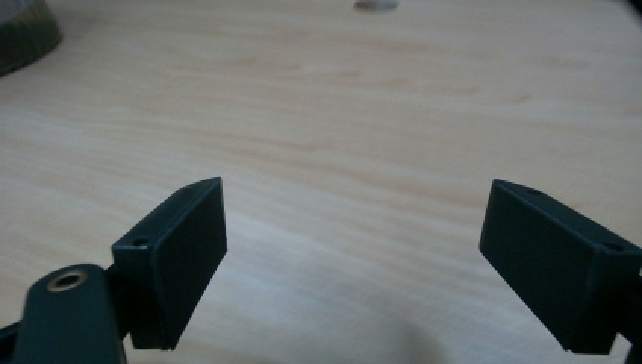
<question>Would you say the bin at 21,33 or the surface at 282,170 is farther from the camera?</question>
<answer>the bin at 21,33</answer>
<question>what depth is the surface at 17,278 at
Answer in centimetres. Roughly is fine. Say it as you would aloud.</question>
<answer>thirteen centimetres</answer>
<question>Estimate how far the surface at 282,170 lies from the bin at 21,33 in the physical scene. Answer in centimetres. Roughly is fine. Say it as you would aloud.</question>
<answer>twenty-nine centimetres</answer>
<question>Measure the straight-line distance from the surface at 239,337 to the surface at 258,112. Answer in centimetres. Roughly is fine. Say it as you would aloud.</question>
<answer>fourteen centimetres</answer>
<question>What's the spatial distance between the surface at 17,278 and the surface at 307,114, in centimetres? Roughly is fine. Say it as you would aloud.</question>
<answer>seventeen centimetres</answer>
<question>which is deeper the surface at 476,254 or the surface at 239,337</question>
<answer>the surface at 476,254</answer>
<question>The surface at 307,114 closer than the surface at 479,284? True or false?</question>
<answer>false</answer>
<question>Find the depth of the surface at 258,112. Answer in centimetres. Roughly is fine. Say it as you would aloud.</question>
<answer>twenty-two centimetres</answer>
